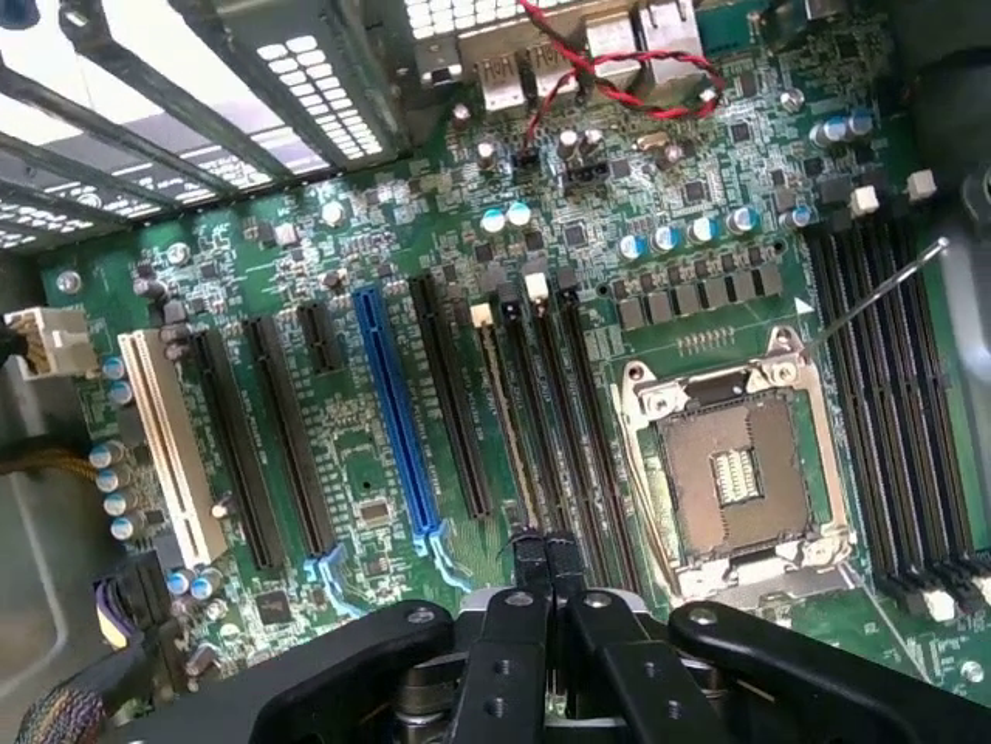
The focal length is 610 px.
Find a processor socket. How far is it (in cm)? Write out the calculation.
Position in the image: (736, 473)
Edge pixels: (712, 371), (762, 599)
Size in pixels = √((762 - 712)² + (599 - 371)²) = 233 px
Physical size ≈ 8.5 cm
Distance = focal length · physical size / size in pixels = 610 · 8.5 / 233 = 22.3 cm
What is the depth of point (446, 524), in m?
0.227
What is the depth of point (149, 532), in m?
0.227
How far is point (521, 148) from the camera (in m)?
0.195
